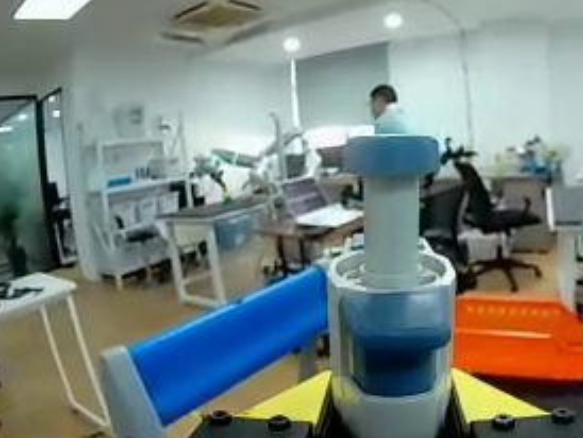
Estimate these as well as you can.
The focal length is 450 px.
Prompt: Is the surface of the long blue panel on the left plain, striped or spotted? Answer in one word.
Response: Plain

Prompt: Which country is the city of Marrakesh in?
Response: Marrakesh is in Morocco.

Prompt: Find the real distance, not the image one, between the spot at [392, 315] and the surface at [456, 39].
Response: The distance is about 5.75 meters.

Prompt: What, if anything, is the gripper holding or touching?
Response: It seems to be holding a grey cylindrical object with a blue top and a blue section lower down.

Prompt: At what distance from the camera does the spot at [392, 315] appear?
Response: 0.08 meters, roughly.

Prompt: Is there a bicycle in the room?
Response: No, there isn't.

